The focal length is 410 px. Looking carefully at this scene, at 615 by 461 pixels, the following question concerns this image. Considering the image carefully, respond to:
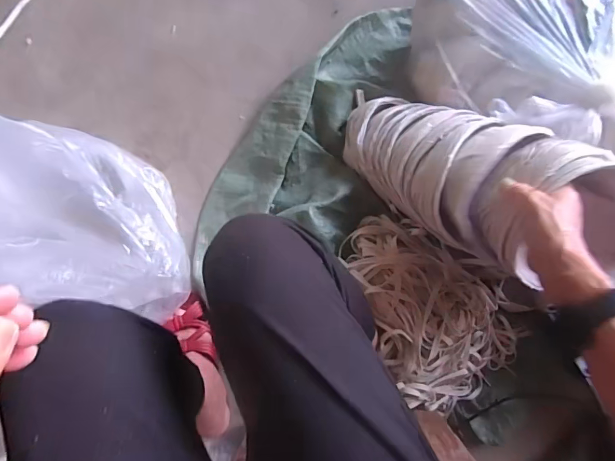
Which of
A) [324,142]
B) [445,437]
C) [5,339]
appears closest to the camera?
[5,339]

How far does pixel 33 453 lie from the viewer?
0.902 ft

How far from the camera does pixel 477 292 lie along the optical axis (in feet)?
1.868

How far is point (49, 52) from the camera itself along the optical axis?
0.784 m

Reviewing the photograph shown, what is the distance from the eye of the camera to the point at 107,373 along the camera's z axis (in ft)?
1.007

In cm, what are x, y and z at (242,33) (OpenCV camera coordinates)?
(-10.6, -33.9, 75.9)

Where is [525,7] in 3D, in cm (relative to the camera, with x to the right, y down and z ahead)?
(28.8, -29.2, 52.8)

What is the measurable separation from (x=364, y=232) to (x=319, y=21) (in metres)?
0.402

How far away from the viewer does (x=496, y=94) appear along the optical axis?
0.570 m

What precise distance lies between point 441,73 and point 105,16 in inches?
22.70

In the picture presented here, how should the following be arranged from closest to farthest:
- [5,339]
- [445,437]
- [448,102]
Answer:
[5,339] → [445,437] → [448,102]

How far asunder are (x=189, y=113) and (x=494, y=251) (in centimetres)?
57.1

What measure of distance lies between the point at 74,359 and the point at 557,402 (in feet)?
2.203

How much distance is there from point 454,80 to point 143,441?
581 mm

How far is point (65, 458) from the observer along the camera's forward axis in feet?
0.905

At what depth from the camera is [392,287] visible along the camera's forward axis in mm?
562

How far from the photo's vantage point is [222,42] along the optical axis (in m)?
0.762

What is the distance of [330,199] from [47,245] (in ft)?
1.217

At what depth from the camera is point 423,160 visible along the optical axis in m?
0.515

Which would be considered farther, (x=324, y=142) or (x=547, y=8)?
(x=324, y=142)

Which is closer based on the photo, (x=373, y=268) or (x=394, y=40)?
(x=373, y=268)

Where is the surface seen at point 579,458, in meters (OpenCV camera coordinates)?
(0.429, 0.359, 0.573)

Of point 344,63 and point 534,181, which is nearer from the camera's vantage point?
point 534,181
